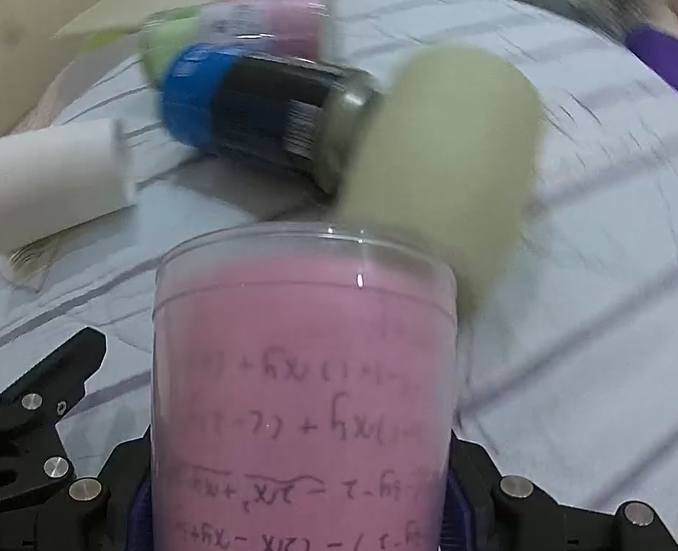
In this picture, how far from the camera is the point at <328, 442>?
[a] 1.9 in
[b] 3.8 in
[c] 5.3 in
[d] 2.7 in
[d] 2.7 in
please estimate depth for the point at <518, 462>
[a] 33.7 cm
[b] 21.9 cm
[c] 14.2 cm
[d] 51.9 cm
[c] 14.2 cm
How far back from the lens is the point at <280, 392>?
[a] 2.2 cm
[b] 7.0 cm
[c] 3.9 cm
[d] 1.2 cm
[b] 7.0 cm
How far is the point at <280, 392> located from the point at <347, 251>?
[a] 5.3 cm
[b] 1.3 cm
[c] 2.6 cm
[c] 2.6 cm
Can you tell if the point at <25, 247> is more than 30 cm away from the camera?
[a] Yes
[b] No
[b] No
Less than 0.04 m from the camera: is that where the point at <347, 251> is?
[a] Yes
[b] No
[b] No
